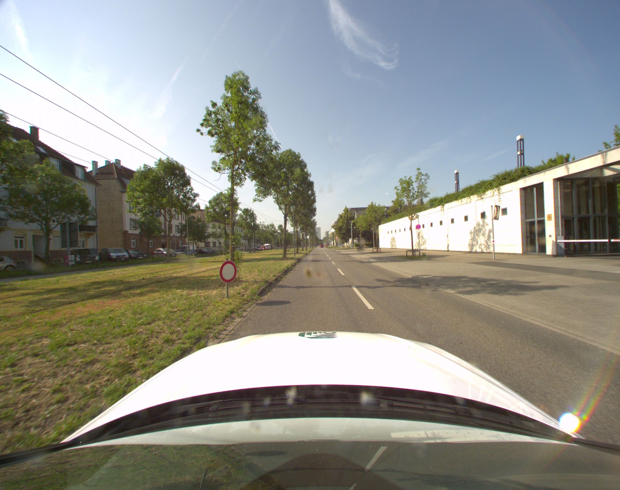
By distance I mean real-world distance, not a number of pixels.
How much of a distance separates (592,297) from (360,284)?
5891mm

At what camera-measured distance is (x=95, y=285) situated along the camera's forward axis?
8859 mm

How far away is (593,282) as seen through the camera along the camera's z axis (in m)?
7.07

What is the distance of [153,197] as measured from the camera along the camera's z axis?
2222 cm

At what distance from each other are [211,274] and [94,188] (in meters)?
40.1

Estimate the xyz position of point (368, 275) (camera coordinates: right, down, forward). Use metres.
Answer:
(2.61, 1.51, 11.10)

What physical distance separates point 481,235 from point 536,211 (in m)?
5.45

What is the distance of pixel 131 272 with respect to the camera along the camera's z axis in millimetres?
14222

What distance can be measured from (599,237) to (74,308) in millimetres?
26225

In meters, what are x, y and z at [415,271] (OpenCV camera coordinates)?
(5.27, 1.43, 12.05)

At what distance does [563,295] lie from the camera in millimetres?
6009

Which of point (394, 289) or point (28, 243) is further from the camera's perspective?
point (28, 243)

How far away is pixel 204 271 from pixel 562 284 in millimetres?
15274

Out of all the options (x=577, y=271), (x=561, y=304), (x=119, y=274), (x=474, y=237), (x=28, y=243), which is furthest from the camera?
(x=28, y=243)

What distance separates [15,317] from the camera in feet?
15.5

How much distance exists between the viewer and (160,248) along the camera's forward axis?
50845 mm

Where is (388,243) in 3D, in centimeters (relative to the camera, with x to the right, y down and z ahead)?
(1609, -6, 5045)

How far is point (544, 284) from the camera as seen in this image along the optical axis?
7.35 meters

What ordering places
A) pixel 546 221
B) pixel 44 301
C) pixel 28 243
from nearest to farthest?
pixel 44 301 < pixel 546 221 < pixel 28 243

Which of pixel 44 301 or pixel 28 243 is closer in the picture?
pixel 44 301

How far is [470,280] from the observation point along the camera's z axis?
8782 mm

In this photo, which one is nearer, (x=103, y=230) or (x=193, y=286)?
(x=193, y=286)

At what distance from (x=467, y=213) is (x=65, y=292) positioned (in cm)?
2881
